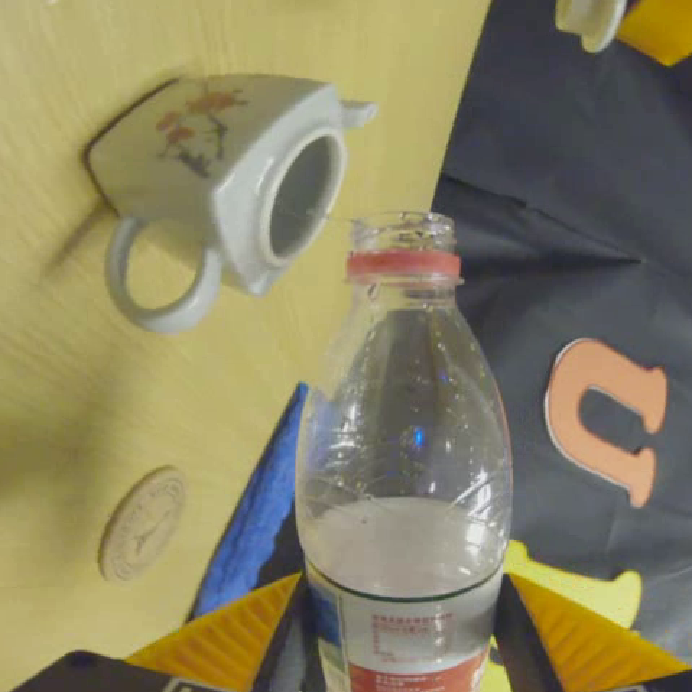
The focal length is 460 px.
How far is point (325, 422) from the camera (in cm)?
10.9
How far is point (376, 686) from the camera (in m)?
0.105
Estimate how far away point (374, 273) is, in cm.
10.8
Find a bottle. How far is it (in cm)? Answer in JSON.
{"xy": [406, 448], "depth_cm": 10.4}
